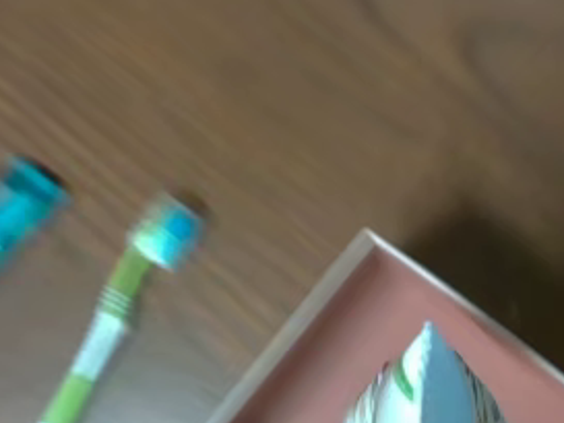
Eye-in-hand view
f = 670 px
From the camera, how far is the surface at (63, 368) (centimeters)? I'd say 40.8 cm.
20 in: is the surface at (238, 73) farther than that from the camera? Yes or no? no
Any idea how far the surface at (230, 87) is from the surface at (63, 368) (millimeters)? Straight line: 191 mm.
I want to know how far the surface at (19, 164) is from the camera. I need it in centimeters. I'd estimate 43.8 cm.
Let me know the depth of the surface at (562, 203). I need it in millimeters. It's roughly 373 mm from the lens.
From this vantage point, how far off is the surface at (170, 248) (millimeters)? It's about 406 mm away.
